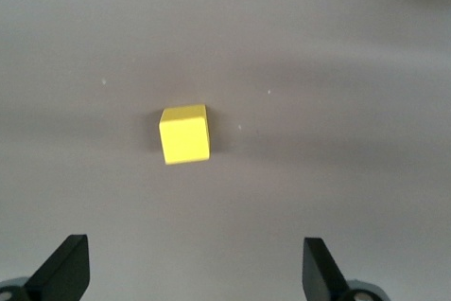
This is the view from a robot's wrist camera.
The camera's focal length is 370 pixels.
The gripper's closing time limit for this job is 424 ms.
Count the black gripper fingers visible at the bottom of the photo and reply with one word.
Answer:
Two
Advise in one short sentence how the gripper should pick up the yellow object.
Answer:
Center the open fingers over it, lower them around two opposite sides, and close gently.
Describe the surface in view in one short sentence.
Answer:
It is a plain, smooth grey surface with a few small pale specks.
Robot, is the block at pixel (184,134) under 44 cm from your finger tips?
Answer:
Yep.
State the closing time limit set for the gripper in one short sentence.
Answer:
The gripper's closing time limit is 424 ms.
